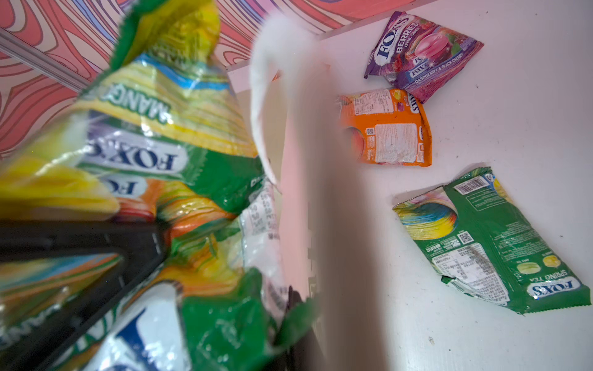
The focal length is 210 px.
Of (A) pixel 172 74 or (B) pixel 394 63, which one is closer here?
(A) pixel 172 74

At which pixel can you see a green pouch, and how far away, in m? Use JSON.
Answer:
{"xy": [491, 240], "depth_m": 0.246}

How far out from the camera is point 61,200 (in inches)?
2.71

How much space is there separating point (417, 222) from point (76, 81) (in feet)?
3.070

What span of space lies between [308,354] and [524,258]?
318mm

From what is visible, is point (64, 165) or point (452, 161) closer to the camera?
point (64, 165)

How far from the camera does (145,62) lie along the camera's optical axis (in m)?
0.069

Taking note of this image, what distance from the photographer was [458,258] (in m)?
0.250

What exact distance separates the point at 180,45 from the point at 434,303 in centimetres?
37.0

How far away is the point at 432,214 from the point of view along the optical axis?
0.277 metres

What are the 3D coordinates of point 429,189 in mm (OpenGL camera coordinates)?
(218, -6, -312)

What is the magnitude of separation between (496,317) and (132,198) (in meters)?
0.390

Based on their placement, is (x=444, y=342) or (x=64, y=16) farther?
(x=64, y=16)

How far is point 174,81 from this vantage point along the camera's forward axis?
74mm

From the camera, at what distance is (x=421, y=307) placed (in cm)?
28.2

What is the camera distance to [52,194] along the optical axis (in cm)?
6.7

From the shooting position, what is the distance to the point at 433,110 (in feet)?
1.101

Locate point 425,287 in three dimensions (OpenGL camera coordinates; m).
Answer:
(0.194, -0.133, -0.286)
